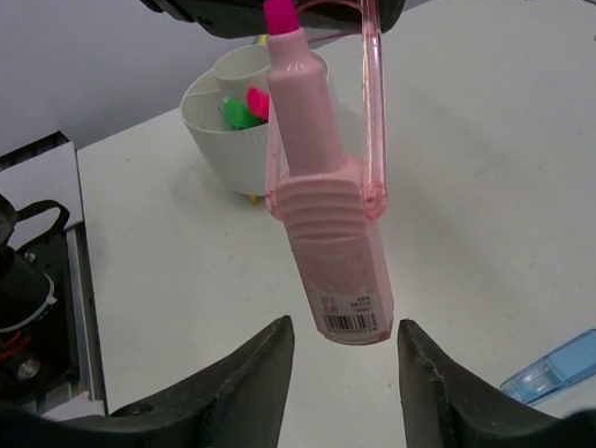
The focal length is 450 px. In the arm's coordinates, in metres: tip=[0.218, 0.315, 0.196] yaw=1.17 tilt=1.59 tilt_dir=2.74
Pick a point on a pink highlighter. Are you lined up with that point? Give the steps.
Pink highlighter: pixel (329, 201)
Where the gripper would land if lowered straight down: (344, 330)
Offset right in the image ≈ 0.010 m (measured parallel to the ground, though from here the point appears left of the landing spot)
Offset up in the image ≈ -0.010 m (measured parallel to the ground, though from here the point appears above the landing spot)
Image right, in the arm's axes = (cos(yaw), sin(yaw)) = (cos(1.17), sin(1.17)) = (0.390, 0.921)
Image up, in the arm's axes = (-sin(yaw), cos(yaw)) = (-0.921, 0.390)
Move = offset right × image right + offset up × image up = 0.010 × (0.390, 0.921) + (-0.010) × (-0.921, 0.390) = (0.013, 0.005) m
Goal = tip + move = (0.218, 0.315) + (0.013, 0.005) = (0.231, 0.320) m
Length of the move = √(0.013² + 0.005²) = 0.014 m
Lined up (within 0.02 m)? 0.014 < 0.02, so yes
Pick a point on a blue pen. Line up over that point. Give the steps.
Blue pen: pixel (589, 353)
Where the gripper would land if lowered straight down: (344, 330)
Offset right in the image ≈ 0.131 m
Offset up in the image ≈ 0.074 m (measured parallel to the ground, though from here the point appears below the landing spot)
Image right, in the arm's axes = (cos(yaw), sin(yaw)) = (cos(1.17), sin(1.17)) = (0.390, 0.921)
Image up, in the arm's axes = (-sin(yaw), cos(yaw)) = (-0.921, 0.390)
Move = offset right × image right + offset up × image up = 0.131 × (0.390, 0.921) + 0.074 × (-0.921, 0.390) = (-0.017, 0.150) m
Goal = tip + move = (0.218, 0.315) + (-0.017, 0.150) = (0.201, 0.465) m
Length of the move = √((-0.017)² + 0.150²) = 0.151 m
Lined up before the move (within 0.02 m)? 0.151 ≥ 0.02, so no
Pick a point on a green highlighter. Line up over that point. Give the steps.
Green highlighter: pixel (236, 112)
Where the gripper would land if lowered straight down: (344, 330)
Offset right in the image ≈ -0.113 m
Offset up in the image ≈ 0.267 m
Image right, in the arm's axes = (cos(yaw), sin(yaw)) = (cos(1.17), sin(1.17)) = (0.390, 0.921)
Image up, in the arm's axes = (-sin(yaw), cos(yaw)) = (-0.921, 0.390)
Move = offset right × image right + offset up × image up = -0.113 × (0.390, 0.921) + 0.267 × (-0.921, 0.390) = (-0.290, 0.000) m
Goal = tip + move = (0.218, 0.315) + (-0.290, 0.000) = (-0.072, 0.315) m
Length of the move = √((-0.290)² + 0.000²) = 0.290 m
Lined up before the move (within 0.02 m)? 0.290 ≥ 0.02, so no
